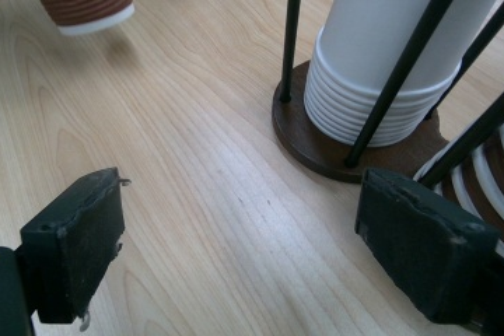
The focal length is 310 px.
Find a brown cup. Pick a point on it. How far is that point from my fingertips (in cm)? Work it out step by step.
Where the fingertips would meet: at (239, 185), depth: about 11.2 cm
Brown cup: at (80, 17), depth: about 21.5 cm
Ahead = object depth - fingertip depth = 21.5 - 11.2 = 10.3 cm
Right of the fingertips: about -10.4 cm
Down from the fingertips: about -11.3 cm
Total distance = sqrt(ahead^2 + right^2 + down^2) = sqrt(10.3^2 + (-10.4)^2 + (-11.3)^2) = 18.5 cm
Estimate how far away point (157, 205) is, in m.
0.197
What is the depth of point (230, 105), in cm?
23.4
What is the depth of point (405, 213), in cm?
7.4
